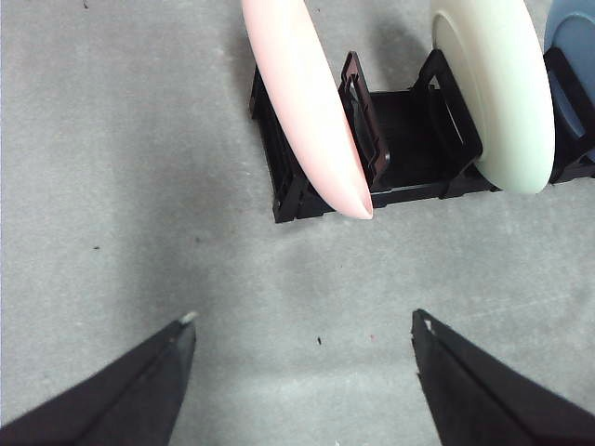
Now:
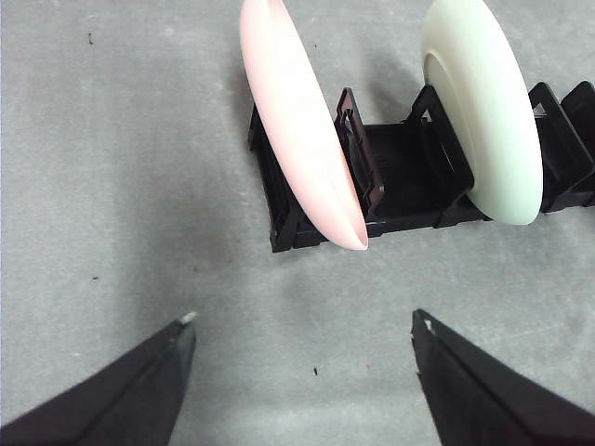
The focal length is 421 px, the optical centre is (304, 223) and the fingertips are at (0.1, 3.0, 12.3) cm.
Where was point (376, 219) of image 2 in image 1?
[381, 189]
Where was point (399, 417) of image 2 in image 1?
[402, 386]
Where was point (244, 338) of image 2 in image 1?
[247, 308]
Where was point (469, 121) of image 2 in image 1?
[480, 86]
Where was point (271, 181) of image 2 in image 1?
[274, 150]
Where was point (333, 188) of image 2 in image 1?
[337, 154]
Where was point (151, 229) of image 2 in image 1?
[151, 199]
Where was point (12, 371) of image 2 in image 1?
[15, 340]
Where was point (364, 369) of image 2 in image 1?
[368, 339]
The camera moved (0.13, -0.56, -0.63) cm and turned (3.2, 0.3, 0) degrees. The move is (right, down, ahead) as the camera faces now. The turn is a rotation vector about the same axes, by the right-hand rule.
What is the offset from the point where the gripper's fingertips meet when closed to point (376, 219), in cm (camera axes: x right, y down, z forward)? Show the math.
Same point in image 1: (381, 189)
Lens distortion: small
With the camera's turn undone = (381, 189) rotated by (-3.2, -0.3, 0) degrees = (379, 213)
Disparity in y = 213 − 219 = -6 px, too small to triangulate
Depth by eye ≈ 37.4 cm
Right of the camera = (x − centre x) × depth ÷ focal length = (376 − 304) × 37.4 ÷ 421 = 6.4 cm
Down from the camera = (y − centre y) × depth ÷ focal length = (219 − 223) × 37.4 ÷ 421 = -0.4 cm
From the fingertips = (right, down, depth) − fingertips = (6.4, -0.4, 37.4) − (0.1, 3.0, 12.3) = (6.3, -3.4, 25.1) cm
If I closed now, would that point be between the fingertips? no
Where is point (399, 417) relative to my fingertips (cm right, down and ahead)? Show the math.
Same point in image 1: (402, 386)
Lens distortion: small
With the camera's turn undone = (402, 386) rotated by (-3.2, -0.3, 0) degrees = (402, 413)
Disparity in y = 413 − 417 = -4 px, too small to triangulate
Depth by eye ≈ 32.8 cm
Right of the camera ≈ 7.3 cm
Down from the camera ≈ 15.0 cm
From the fingertips = (right, down, depth) − fingertips = (7.3, 15.0, 32.8) − (0.1, 3.0, 12.3) = (7.2, 12.0, 20.5) cm
If I closed now, would that point be between the fingertips? no
